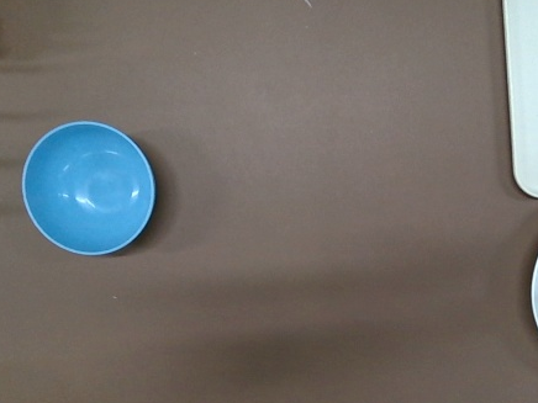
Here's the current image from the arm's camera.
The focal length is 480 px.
I need the width of the blue bowl seen at (x=89, y=186). Use inches. Number only.
5.3
depth of the blue bowl seen at (x=89, y=186)
Use inches. Number only.
20.4
